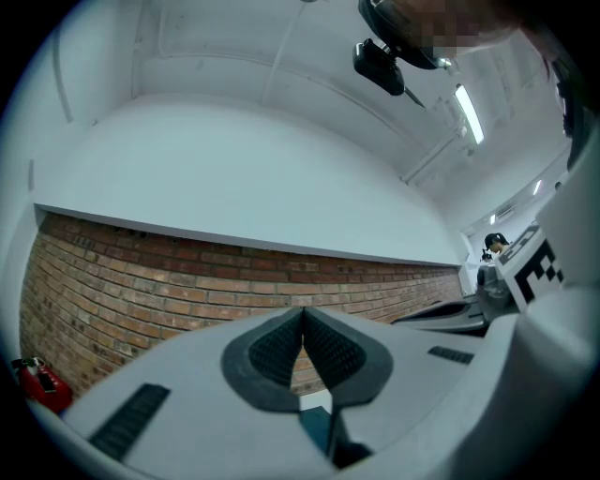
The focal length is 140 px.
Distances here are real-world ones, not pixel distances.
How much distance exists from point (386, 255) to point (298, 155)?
0.911m

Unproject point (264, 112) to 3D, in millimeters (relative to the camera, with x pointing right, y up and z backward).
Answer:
(-359, 1266, -1108)

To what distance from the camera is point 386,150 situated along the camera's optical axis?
5.674 ft

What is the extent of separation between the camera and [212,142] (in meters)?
0.670

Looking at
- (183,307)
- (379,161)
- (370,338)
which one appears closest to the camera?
(370,338)

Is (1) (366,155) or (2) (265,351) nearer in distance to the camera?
(2) (265,351)

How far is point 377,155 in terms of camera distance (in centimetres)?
181.3

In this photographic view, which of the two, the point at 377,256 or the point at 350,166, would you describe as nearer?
the point at 377,256

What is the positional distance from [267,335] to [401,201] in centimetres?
181.5

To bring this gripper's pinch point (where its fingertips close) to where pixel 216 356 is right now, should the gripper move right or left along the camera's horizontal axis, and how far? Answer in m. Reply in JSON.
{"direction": "left", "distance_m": 0.045}

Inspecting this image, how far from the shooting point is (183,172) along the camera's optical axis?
0.520 meters

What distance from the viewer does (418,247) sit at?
1093 millimetres

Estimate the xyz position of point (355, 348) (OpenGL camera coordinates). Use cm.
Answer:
(2.8, -5.5, -5.8)

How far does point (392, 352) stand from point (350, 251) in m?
0.691

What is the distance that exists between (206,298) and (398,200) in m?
1.824

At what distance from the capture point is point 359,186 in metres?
1.075

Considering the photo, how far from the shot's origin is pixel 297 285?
0.663 metres

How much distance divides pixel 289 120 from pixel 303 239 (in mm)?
1342

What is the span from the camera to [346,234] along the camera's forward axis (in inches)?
29.44

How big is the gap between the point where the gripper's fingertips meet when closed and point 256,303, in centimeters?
53.6

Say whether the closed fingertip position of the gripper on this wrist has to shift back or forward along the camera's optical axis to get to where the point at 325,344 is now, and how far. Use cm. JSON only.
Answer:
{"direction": "back", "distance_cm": 3.0}

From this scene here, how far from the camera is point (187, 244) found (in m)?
0.536

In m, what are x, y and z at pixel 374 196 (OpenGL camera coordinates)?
(0.632, 0.365, -1.110)

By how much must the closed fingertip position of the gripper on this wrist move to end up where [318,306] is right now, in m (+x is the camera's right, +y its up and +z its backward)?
(0.077, -0.277, -0.543)

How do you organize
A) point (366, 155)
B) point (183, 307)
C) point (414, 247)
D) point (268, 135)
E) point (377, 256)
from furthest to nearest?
point (366, 155) → point (414, 247) → point (268, 135) → point (377, 256) → point (183, 307)

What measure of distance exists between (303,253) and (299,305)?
246mm
